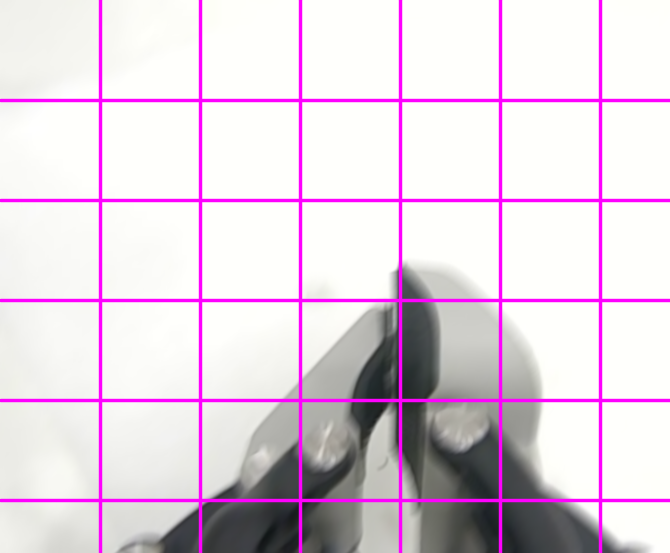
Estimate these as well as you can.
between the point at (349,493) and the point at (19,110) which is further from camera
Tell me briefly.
That's the point at (19,110).
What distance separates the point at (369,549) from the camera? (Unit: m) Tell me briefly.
It's 0.152 m away.
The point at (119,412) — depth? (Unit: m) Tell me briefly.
It's roughly 0.160 m from the lens.
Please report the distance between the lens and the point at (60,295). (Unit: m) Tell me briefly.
The point at (60,295) sits about 0.171 m away.
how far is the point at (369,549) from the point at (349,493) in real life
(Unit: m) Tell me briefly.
Somewhere around 0.083 m.
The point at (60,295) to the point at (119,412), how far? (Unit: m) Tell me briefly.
The distance is about 0.043 m.
